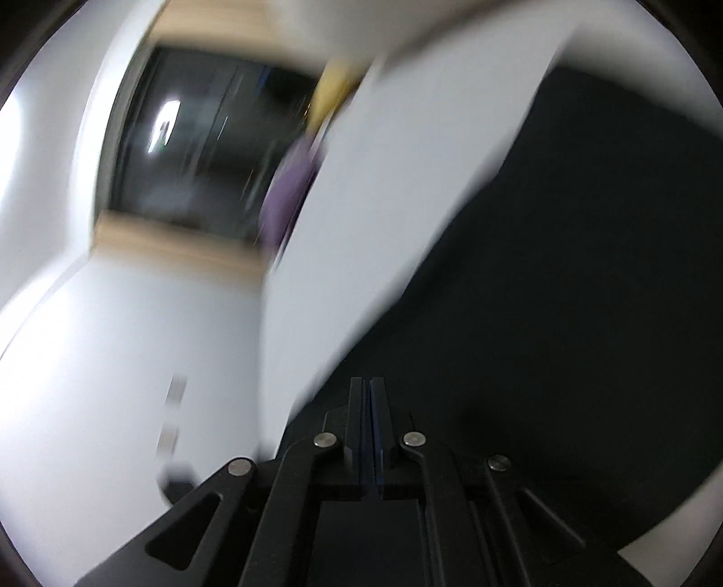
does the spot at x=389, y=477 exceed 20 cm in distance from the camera no
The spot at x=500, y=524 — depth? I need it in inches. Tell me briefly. The distance from the camera to the spot at x=500, y=524 is 1.8 in.
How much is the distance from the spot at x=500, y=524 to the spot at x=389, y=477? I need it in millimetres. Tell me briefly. The distance of the spot at x=500, y=524 from the spot at x=389, y=477 is about 34 mm.
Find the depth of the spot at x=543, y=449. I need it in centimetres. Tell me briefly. The camera is separated from the spot at x=543, y=449 by 7.9 cm.
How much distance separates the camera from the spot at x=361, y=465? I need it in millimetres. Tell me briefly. The range from the camera to the spot at x=361, y=465 is 75 mm.
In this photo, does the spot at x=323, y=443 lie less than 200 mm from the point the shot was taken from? yes
